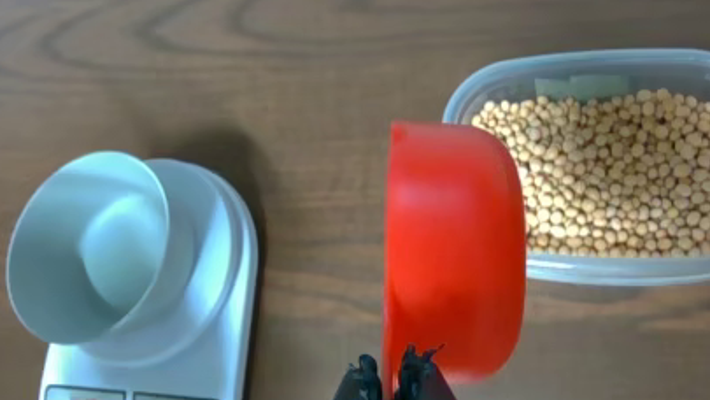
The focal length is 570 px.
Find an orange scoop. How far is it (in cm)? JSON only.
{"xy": [456, 200], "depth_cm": 10.7}
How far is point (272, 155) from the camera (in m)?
0.42
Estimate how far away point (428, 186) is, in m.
0.11
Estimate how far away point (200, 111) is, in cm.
45.6
